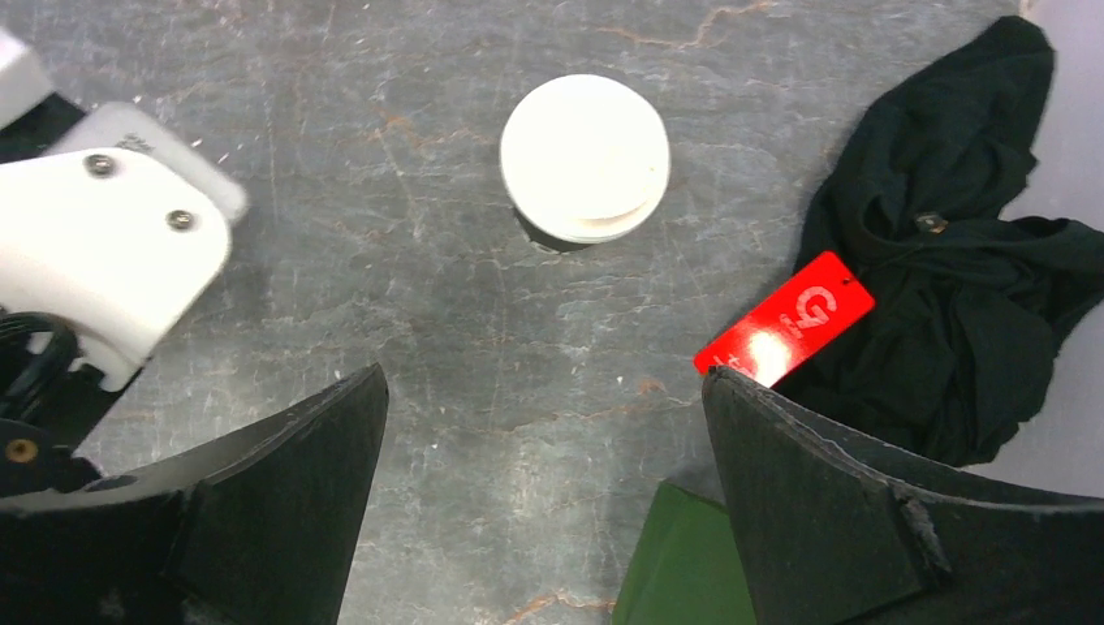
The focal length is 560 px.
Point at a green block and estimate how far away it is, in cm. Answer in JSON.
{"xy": [678, 561], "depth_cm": 31.3}
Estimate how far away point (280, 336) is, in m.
0.37
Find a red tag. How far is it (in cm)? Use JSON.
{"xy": [788, 319], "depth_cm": 39.4}
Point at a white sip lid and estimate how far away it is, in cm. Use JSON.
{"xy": [583, 156], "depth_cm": 28.6}
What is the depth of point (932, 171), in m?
0.38
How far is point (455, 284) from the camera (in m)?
0.39
